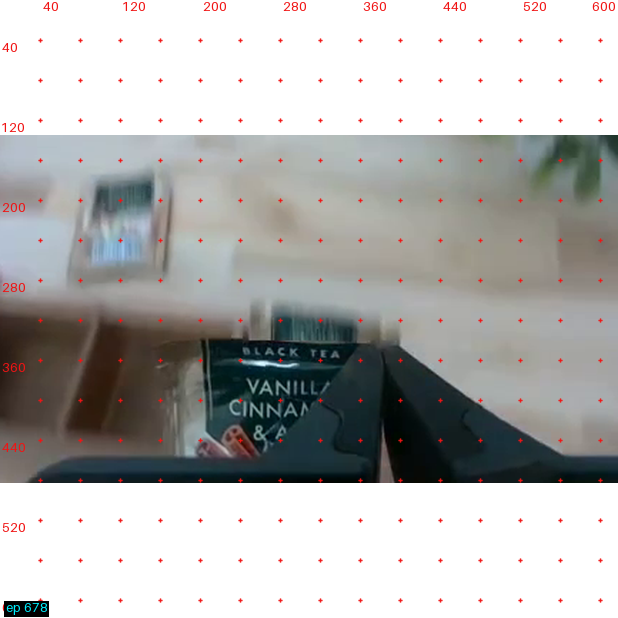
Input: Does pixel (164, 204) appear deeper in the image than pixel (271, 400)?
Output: Yes.
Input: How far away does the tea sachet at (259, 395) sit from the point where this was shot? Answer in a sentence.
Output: Looking through the camera, the tea sachet at (259, 395) is about 104 mm away.
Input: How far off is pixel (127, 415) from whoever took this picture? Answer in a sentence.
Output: From the viewpoint of this photo, pixel (127, 415) is 276 mm away.
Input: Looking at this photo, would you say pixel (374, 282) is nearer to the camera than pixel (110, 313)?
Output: No.
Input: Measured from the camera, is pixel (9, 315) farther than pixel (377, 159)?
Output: No.
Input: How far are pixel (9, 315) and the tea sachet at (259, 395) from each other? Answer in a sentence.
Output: Measured point to point, pixel (9, 315) and the tea sachet at (259, 395) are 228 mm apart.
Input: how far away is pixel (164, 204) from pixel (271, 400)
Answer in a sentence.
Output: distance from pixel (271, 400) to pixel (164, 204) is roughly 266 mm
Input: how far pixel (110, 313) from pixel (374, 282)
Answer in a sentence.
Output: A straight line from pixel (110, 313) to pixel (374, 282) would be 156 mm long.
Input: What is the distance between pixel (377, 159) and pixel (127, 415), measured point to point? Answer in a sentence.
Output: From pixel (377, 159) to pixel (127, 415) it is 237 mm.
